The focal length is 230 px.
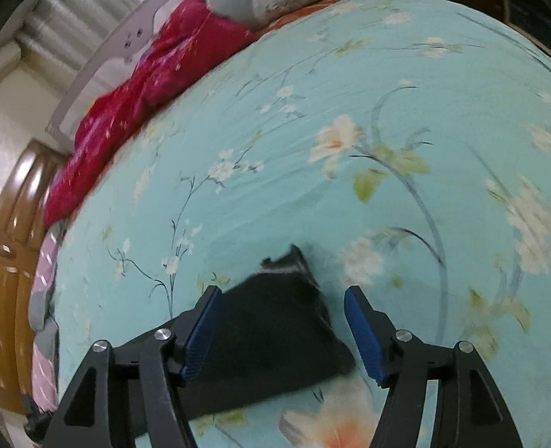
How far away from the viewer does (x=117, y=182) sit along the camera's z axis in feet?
1.667

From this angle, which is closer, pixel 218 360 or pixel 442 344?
pixel 442 344

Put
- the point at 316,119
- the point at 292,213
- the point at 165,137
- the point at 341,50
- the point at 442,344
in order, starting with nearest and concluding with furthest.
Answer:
the point at 442,344 → the point at 292,213 → the point at 316,119 → the point at 341,50 → the point at 165,137

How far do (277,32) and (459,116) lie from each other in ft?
1.724

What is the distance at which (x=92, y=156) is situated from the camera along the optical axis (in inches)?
24.96

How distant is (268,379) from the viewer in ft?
0.478

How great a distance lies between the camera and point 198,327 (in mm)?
81

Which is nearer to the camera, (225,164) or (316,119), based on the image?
(316,119)

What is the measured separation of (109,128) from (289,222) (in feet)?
2.493

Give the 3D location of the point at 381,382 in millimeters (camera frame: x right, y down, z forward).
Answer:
(36, 54, 59)

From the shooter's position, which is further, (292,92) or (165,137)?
(165,137)

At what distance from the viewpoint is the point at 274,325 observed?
0.522 feet

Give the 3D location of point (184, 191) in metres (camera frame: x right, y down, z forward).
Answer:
(-0.131, -0.048, 0.313)

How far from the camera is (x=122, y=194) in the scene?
0.452m

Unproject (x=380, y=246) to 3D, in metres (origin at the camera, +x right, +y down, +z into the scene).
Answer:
(0.079, 0.016, 0.161)

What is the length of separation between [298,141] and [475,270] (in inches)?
8.43

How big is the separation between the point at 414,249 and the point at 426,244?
0.033ft

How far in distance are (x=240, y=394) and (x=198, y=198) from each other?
0.234 meters

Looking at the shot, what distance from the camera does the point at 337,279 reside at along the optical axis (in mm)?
168

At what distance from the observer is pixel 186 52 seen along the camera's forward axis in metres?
0.456

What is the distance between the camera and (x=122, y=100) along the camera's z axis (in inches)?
22.60

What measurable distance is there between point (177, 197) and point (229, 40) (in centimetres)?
47.1

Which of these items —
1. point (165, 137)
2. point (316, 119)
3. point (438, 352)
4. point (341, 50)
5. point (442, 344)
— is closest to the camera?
point (438, 352)
